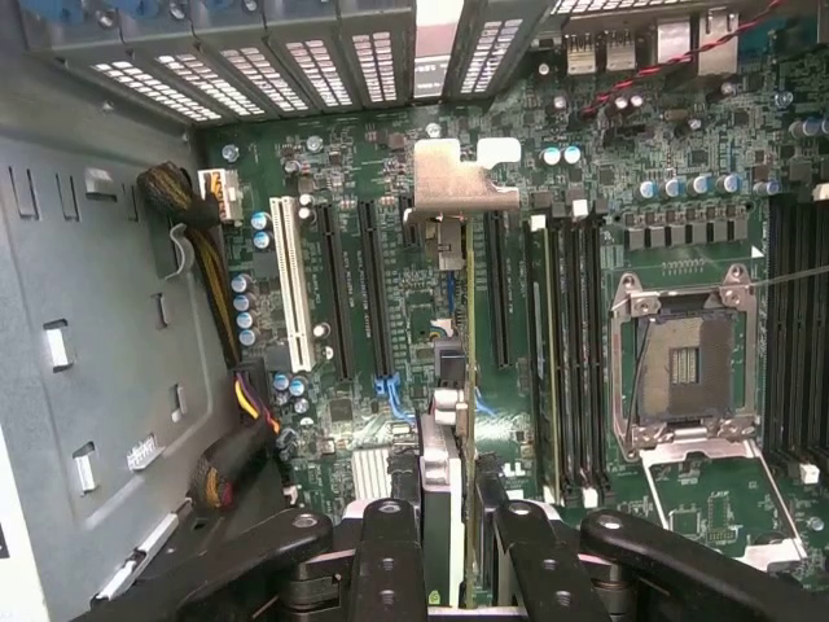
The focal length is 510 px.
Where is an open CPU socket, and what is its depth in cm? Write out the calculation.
Location: (680, 363)
Edges: (616, 437), (756, 410)
Apparent size = sqrt((756 - 616)^2 + (437 - 410)^2) = 143 px
Actual size ≈ 7.6 cm
Depth = focal length * actual size / apparent size = 510 * 7.6 / 143 = 27.1 cm
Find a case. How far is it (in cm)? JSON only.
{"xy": [118, 390], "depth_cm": 17.1}
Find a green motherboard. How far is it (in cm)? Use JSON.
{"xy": [672, 170], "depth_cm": 25.0}
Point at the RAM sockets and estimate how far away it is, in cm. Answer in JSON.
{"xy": [577, 350], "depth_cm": 26.2}
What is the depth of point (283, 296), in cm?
24.7
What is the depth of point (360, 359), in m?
0.27
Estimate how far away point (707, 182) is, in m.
0.25
